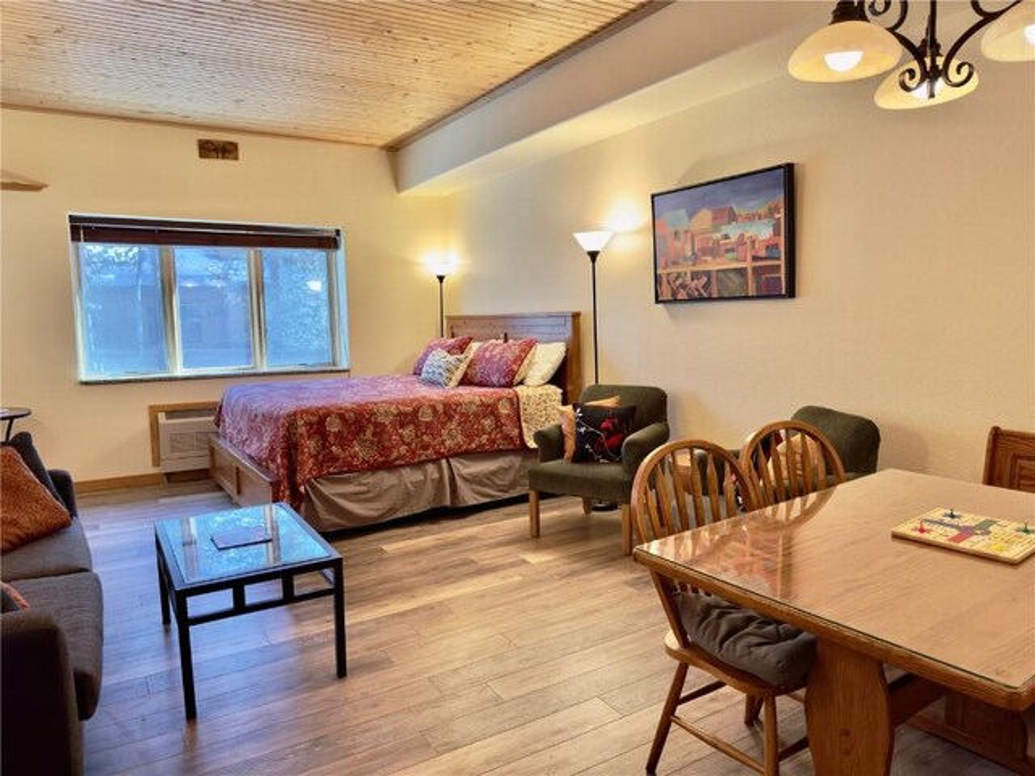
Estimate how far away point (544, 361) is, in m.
4.80
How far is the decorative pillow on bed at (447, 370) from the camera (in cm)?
489.1
